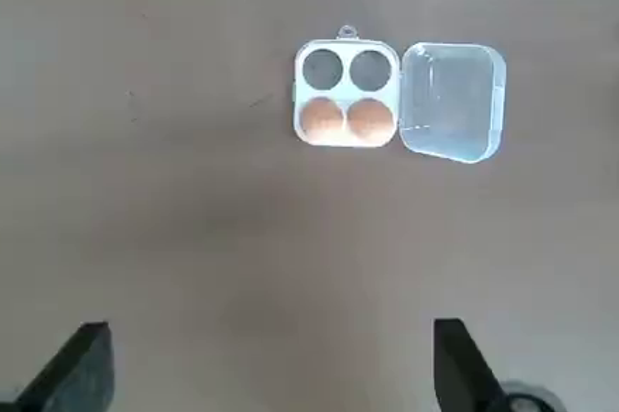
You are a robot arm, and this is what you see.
* **the tan egg located at (370, 119) target offset from the fingertips (cm):** right 6.7, then up 2.4, then forward 37.5
